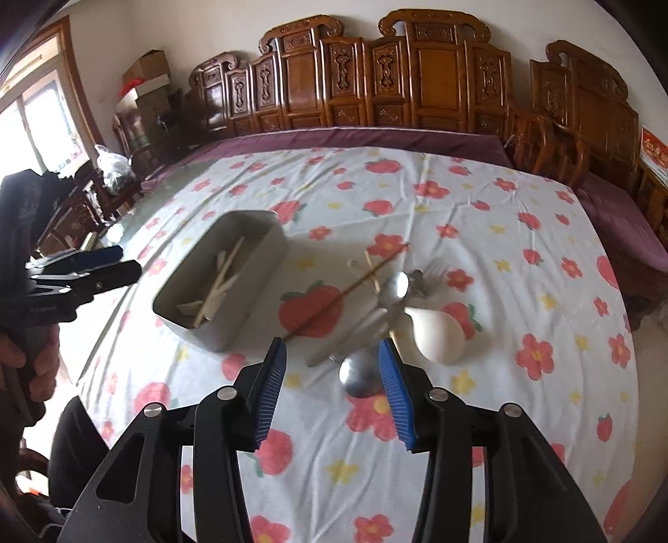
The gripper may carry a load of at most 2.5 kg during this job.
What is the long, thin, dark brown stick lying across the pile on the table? A chopstick
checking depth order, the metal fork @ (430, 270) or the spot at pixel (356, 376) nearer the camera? The spot at pixel (356, 376)
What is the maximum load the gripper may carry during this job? The gripper may carry at most 2.5 kg.
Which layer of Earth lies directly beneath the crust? The mantle lies directly beneath Earth's crust.
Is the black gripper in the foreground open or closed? Open
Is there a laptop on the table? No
